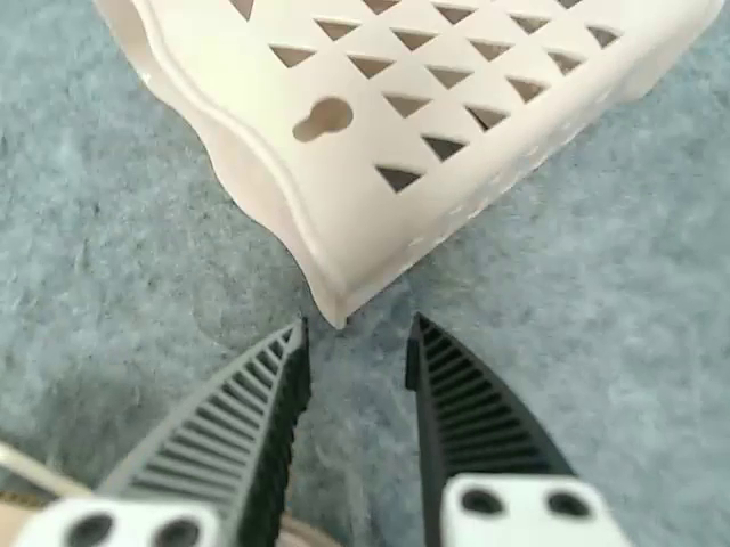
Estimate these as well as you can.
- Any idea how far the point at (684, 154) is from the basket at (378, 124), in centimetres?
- About 12.2 cm
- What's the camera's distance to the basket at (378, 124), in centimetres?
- About 13.5 cm
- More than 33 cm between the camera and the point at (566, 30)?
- Nope
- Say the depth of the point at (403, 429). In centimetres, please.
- About 16.4 cm
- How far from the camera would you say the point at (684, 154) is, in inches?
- About 7.3 in
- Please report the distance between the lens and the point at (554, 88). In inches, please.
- About 5.6 in
